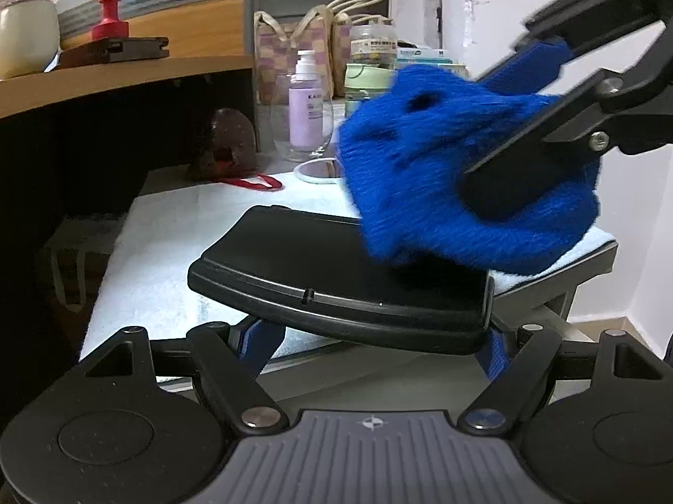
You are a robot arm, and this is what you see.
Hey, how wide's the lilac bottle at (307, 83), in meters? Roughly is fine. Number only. 0.05
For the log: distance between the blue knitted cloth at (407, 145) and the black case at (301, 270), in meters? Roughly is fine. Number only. 0.06
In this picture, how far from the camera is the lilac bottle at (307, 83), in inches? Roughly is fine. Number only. 19
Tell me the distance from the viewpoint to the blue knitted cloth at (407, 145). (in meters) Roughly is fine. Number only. 0.12
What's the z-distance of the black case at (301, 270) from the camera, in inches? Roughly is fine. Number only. 5
